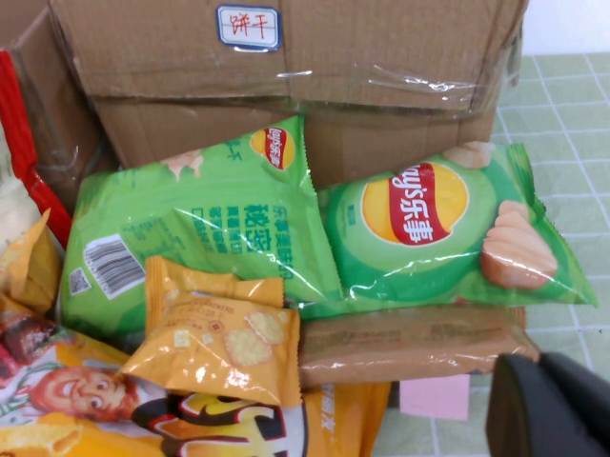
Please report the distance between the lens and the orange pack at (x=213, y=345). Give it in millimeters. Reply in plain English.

The z-distance from the camera to the orange pack at (x=213, y=345) is 285 mm.

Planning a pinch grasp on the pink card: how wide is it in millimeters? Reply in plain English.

Width-wise, the pink card comes in at 35 mm.

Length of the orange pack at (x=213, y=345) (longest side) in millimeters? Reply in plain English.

The longest side of the orange pack at (x=213, y=345) is approximately 76 mm.

